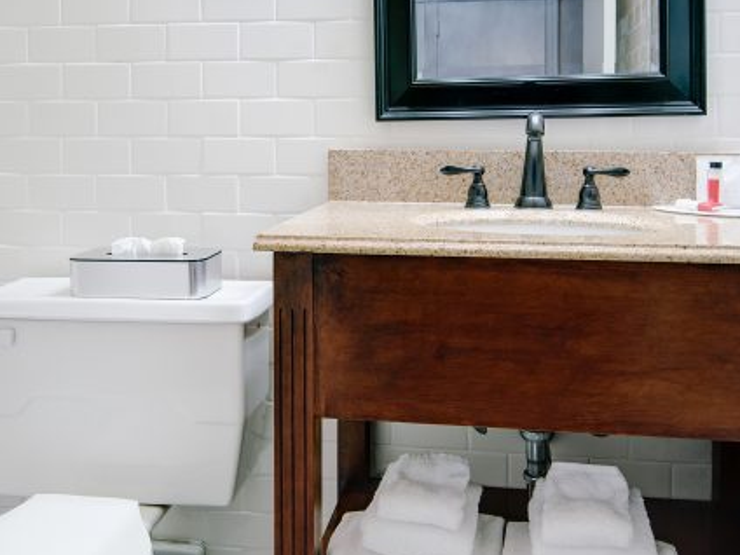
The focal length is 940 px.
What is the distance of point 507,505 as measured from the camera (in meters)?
1.81

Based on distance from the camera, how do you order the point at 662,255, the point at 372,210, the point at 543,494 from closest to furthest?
the point at 662,255
the point at 543,494
the point at 372,210

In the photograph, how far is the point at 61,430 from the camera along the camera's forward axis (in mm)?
1725

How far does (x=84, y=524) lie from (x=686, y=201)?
125 cm

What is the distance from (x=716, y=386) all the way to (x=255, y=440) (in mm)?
975

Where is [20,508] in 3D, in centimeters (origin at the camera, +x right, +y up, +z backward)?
(-63, -41, -165)

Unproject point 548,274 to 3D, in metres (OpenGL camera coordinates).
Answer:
(0.24, 0.01, -1.32)

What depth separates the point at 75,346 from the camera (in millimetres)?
1688

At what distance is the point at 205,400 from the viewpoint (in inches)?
67.0

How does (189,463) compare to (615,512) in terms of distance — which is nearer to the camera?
(615,512)

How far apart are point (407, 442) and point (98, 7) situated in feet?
3.72

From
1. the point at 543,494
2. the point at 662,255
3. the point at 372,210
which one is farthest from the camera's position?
the point at 372,210

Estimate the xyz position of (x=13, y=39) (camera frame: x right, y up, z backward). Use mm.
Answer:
(-787, 526, -1962)

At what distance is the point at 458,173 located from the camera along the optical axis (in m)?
1.87

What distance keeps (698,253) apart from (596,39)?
0.75 meters

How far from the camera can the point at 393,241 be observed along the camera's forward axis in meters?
1.31

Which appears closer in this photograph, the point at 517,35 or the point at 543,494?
the point at 543,494

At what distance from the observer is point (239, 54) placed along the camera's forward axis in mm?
1937

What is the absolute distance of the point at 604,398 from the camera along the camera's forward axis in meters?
1.33

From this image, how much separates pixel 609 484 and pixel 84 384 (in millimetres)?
911

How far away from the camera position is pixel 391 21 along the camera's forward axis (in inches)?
74.2

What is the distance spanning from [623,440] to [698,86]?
0.70 m

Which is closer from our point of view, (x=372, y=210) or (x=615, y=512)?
(x=615, y=512)
